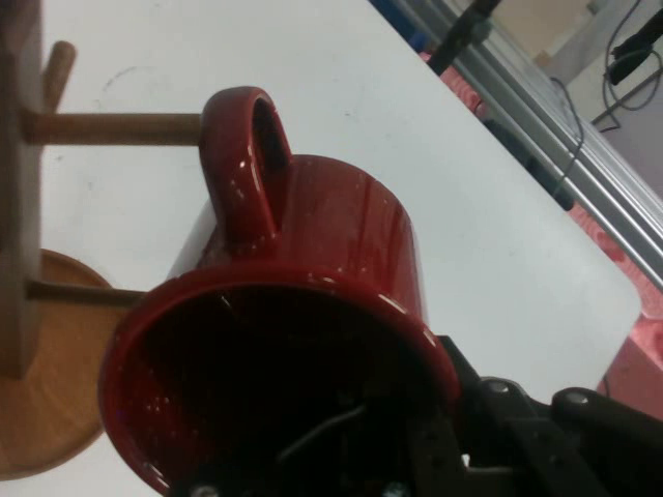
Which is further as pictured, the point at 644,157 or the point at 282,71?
the point at 644,157

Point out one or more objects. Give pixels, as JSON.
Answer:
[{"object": "red mug", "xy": [311, 310]}]

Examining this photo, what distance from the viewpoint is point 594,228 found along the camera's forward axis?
35.90 inches

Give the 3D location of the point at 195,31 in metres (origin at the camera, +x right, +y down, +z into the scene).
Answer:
(-0.127, -0.201, 0.586)

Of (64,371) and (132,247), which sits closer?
(64,371)

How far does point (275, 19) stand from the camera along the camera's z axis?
2.079 ft

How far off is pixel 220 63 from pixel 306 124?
9.6 cm

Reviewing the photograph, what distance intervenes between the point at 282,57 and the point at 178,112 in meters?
0.126

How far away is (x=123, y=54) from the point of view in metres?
0.543

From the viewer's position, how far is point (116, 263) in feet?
1.513

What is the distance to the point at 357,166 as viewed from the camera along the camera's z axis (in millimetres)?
594

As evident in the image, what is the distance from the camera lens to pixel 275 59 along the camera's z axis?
2.002 feet

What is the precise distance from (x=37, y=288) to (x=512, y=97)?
0.732 meters

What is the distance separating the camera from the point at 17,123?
164 millimetres

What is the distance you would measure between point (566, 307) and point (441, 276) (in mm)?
141

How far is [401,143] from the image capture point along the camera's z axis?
62.9cm

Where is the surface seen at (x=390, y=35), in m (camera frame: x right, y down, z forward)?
(0.064, -0.234, 0.693)

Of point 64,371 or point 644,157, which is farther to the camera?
point 644,157
